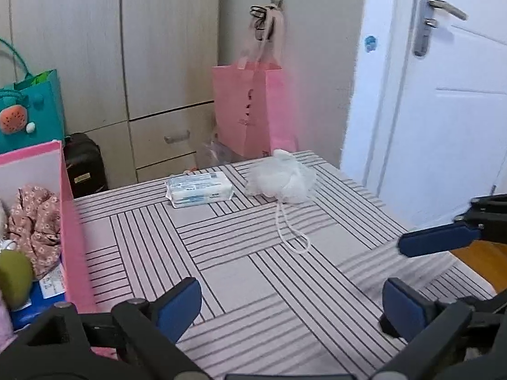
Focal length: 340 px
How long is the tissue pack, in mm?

The longest side of the tissue pack is approximately 86 mm.

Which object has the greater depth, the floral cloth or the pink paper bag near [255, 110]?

Comparing how far the floral cloth and the pink paper bag near [255, 110] are from the camera, the farther is the pink paper bag.

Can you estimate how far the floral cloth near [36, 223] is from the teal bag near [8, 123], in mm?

Between the teal bag near [8, 123] and the floral cloth, the distance is 536 mm.

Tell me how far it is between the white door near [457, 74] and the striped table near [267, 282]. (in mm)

The white door and the striped table sit about 829 mm from each other.

